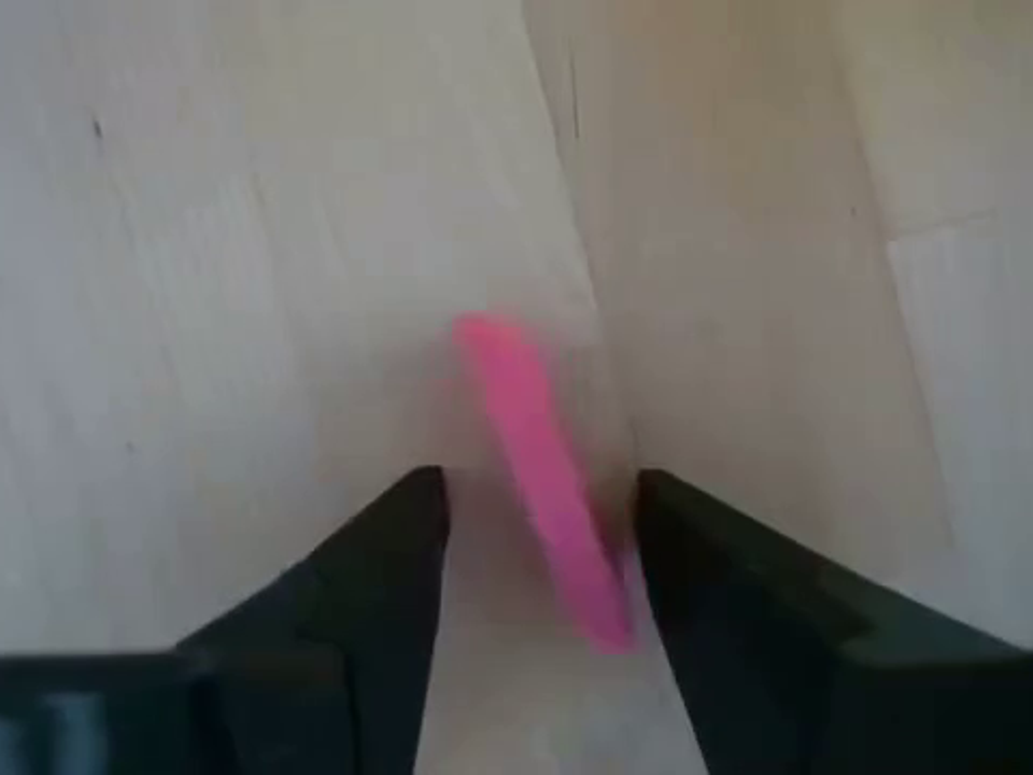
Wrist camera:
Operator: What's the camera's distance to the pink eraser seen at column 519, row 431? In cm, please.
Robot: About 9.7cm.
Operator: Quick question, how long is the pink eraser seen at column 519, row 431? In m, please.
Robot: About 0.052m.
